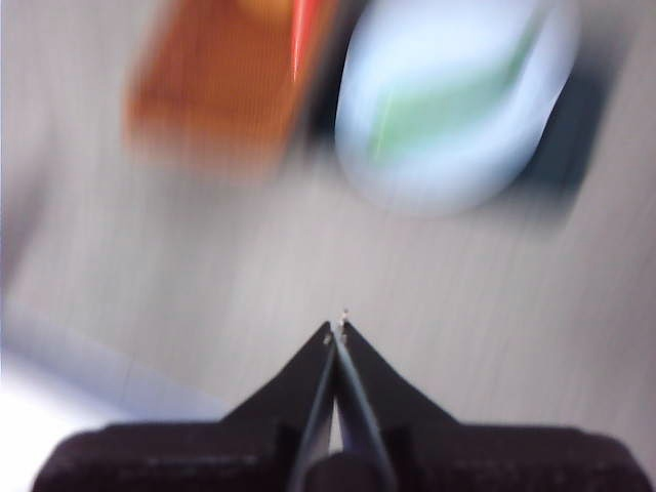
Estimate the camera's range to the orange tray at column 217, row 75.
about 54.3 cm
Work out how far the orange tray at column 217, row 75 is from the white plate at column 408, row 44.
about 22.2 cm
